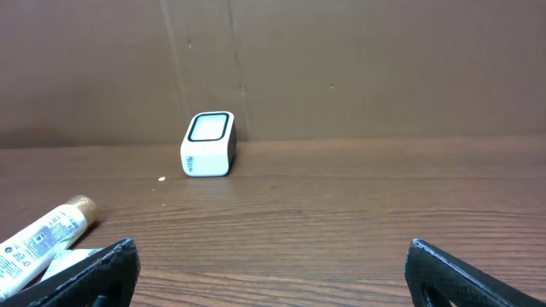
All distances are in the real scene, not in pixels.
dist the spot at column 463, row 117 to the spot at column 333, row 42?
12.2 inches.
Tell me how far into the scene the spot at column 333, row 42 sits, measured from the camera.
21.5 inches.
what's the real distance the spot at column 538, row 181 to the spot at column 475, row 29
11.1 inches.
The spot at column 453, row 176 is how far from the camera?
17.7 inches.
